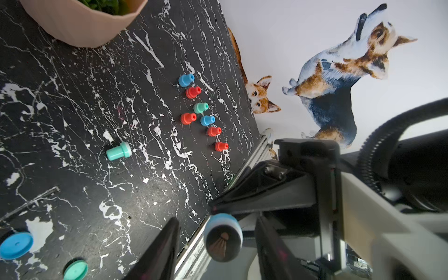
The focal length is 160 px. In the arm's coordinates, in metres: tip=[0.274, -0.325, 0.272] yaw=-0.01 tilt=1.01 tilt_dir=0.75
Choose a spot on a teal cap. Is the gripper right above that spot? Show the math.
Teal cap: pixel (74, 269)
Spot straight below the gripper: (101, 185)
Gap right in the picture ≈ -0.023 m
Gap up in the picture ≈ -0.109 m
Picture right, in the arm's axes = (cos(yaw), sin(yaw)) = (cos(-0.01), sin(-0.01)) = (1.000, -0.010)
Picture up, in the arm's axes = (-sin(yaw), cos(yaw)) = (0.010, 1.000)
Move = gap right · picture right + gap up · picture up = -0.023 · (1.000, -0.010) + (-0.109) · (0.010, 1.000) = (-0.024, -0.109) m
New position = tip + move = (0.274, -0.325) + (-0.024, -0.109) = (0.250, -0.434) m
Length of the move = √((-0.024)² + (-0.109)²) = 0.112 m
Lined up (within 0.02 m)? 0.112 ≥ 0.02, so no
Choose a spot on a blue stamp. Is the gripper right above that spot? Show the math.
Blue stamp: pixel (223, 238)
Spot straight below the gripper: (101, 185)
Gap right in the picture ≈ 0.014 m
Gap up in the picture ≈ -0.014 m
Picture right, in the arm's axes = (cos(yaw), sin(yaw)) = (cos(-0.01), sin(-0.01)) = (1.000, -0.010)
Picture up, in the arm's axes = (-sin(yaw), cos(yaw)) = (0.010, 1.000)
Move = gap right · picture right + gap up · picture up = 0.014 · (1.000, -0.010) + (-0.014) · (0.010, 1.000) = (0.014, -0.014) m
New position = tip + move = (0.274, -0.325) + (0.014, -0.014) = (0.288, -0.339) m
Length of the move = √(0.014² + (-0.014)²) = 0.01980 m
Lined up (within 0.02 m)? 0.01980 < 0.02, so yes
